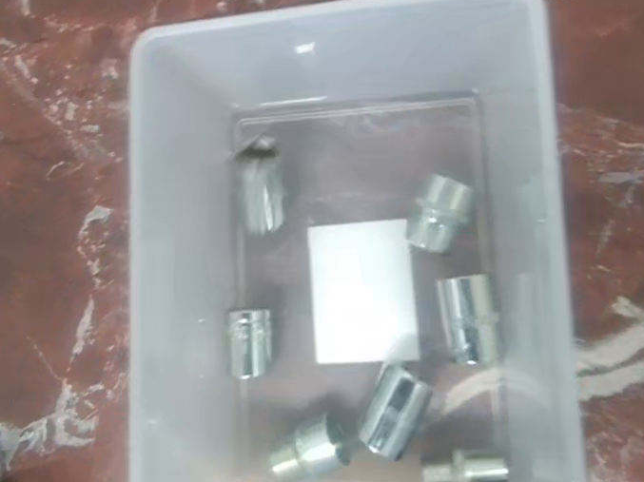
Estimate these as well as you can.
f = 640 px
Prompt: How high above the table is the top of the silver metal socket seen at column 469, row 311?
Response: about 1.7cm

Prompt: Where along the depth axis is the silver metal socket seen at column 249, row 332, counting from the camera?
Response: about 22.2cm

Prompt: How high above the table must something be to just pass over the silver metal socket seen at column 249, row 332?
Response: about 1.7cm

